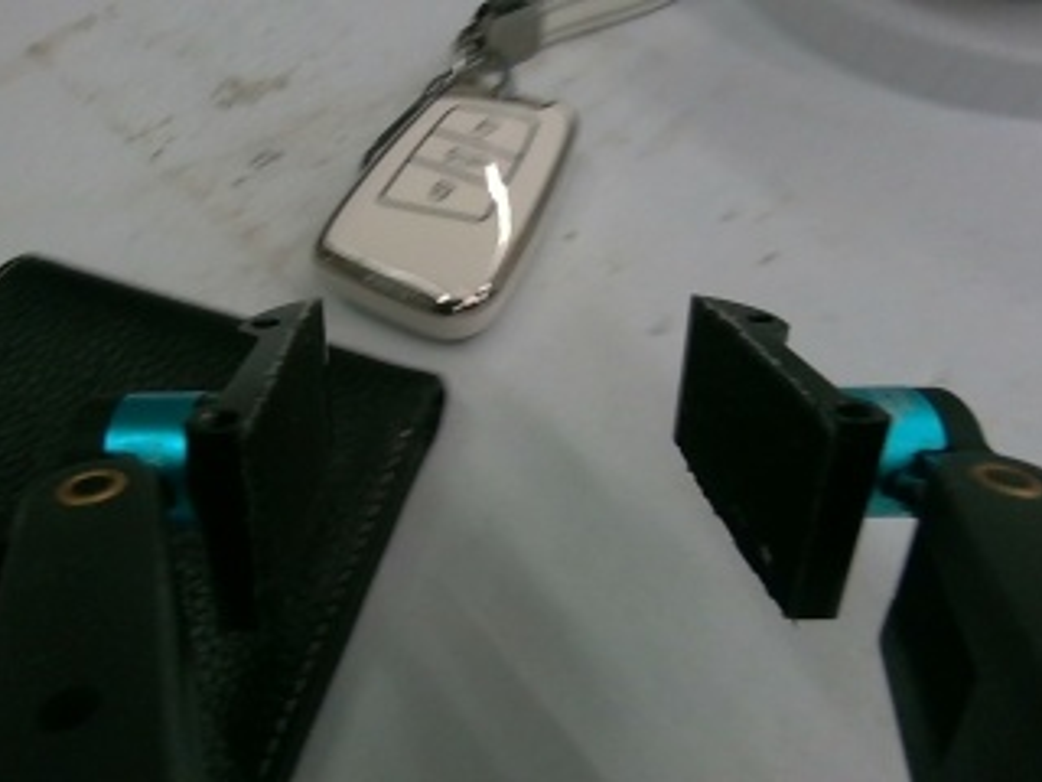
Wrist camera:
* **gripper opening for the key fob at pixel column 431, row 223:** 1.5 in
* **spatial distance the black leather wallet at pixel column 63, row 340 to the key fob at pixel column 431, row 223:** 3.1 in
